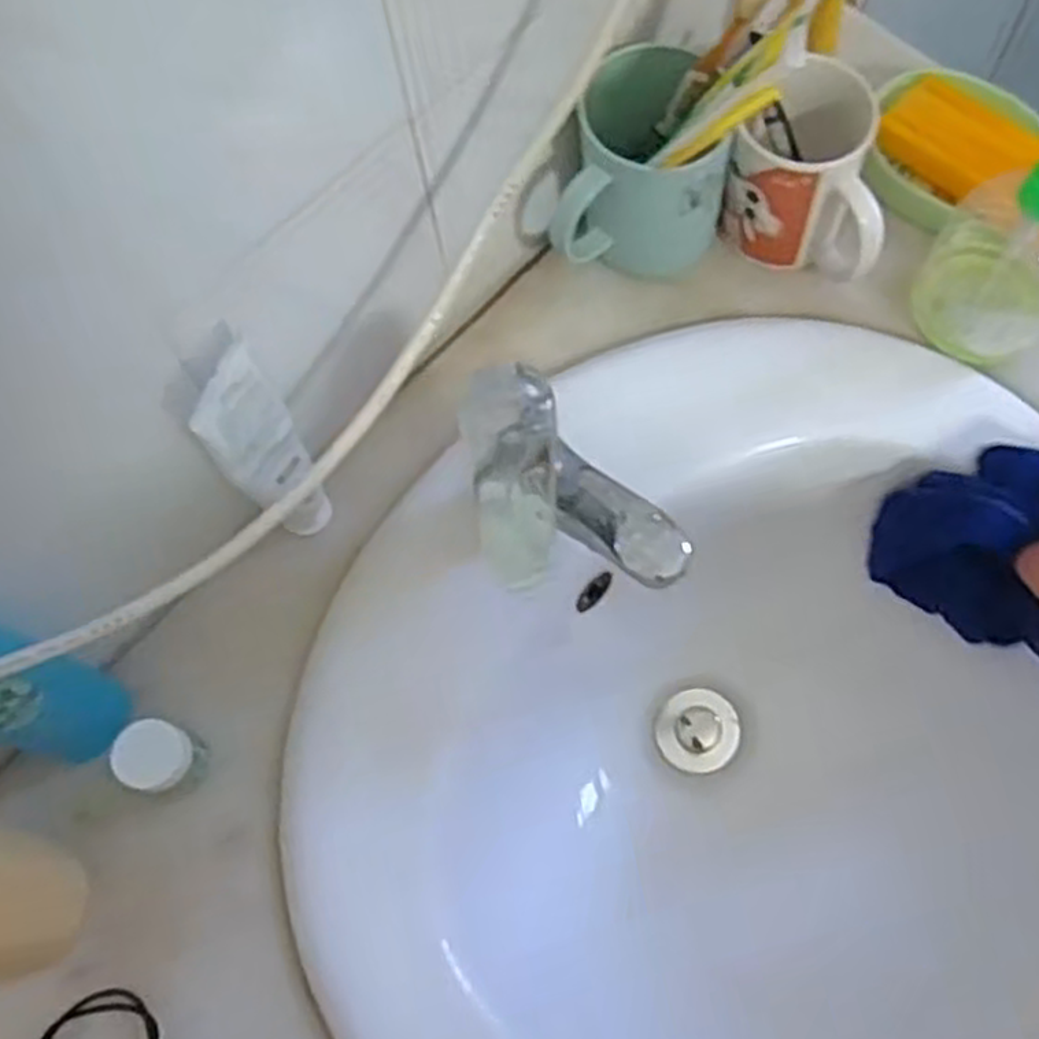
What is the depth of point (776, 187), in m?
0.571
